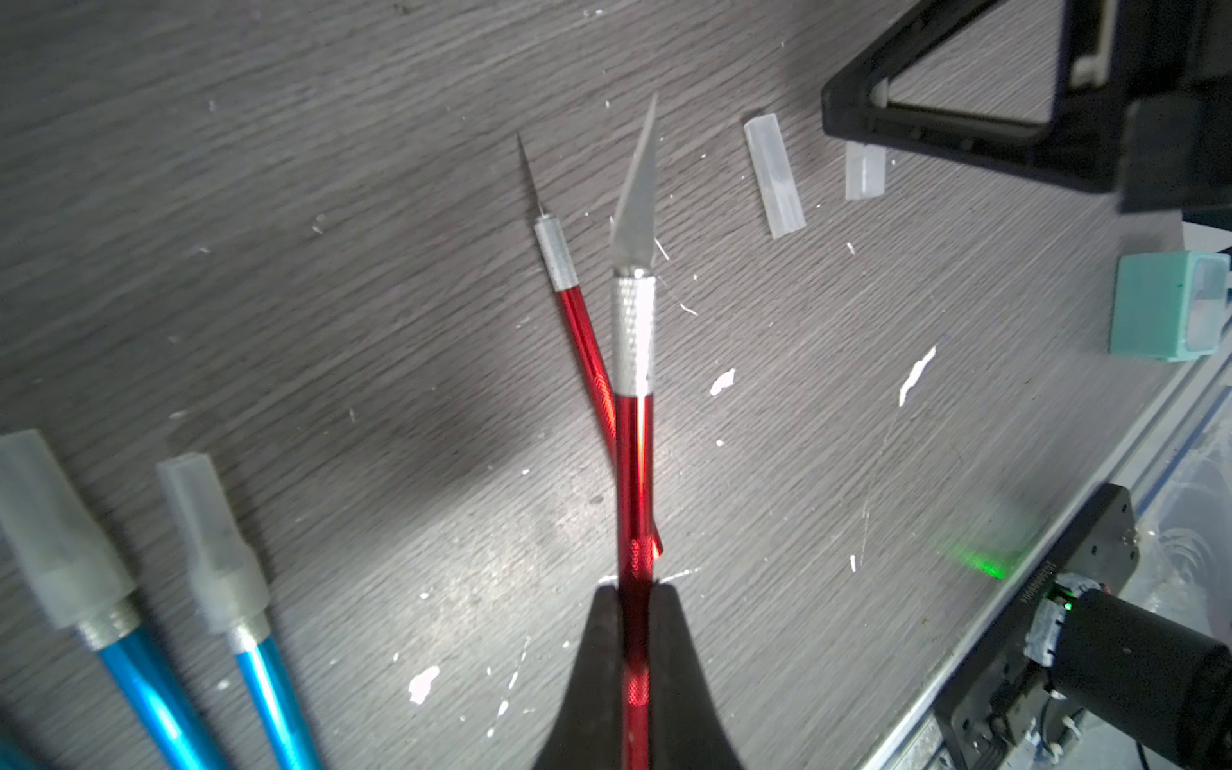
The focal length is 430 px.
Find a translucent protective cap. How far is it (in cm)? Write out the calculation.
Location: (224, 570)
Endpoints: (176, 457), (243, 620)
Apparent size = √((243 − 176)² + (620 − 457)²) = 176 px
Physical size ≈ 4.0 cm
Distance from the camera = focal length × physical size ÷ apparent size = 430 × 4.0 ÷ 176 = 9.8 cm
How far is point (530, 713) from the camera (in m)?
0.148
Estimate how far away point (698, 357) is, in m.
0.159
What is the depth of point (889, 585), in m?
0.217
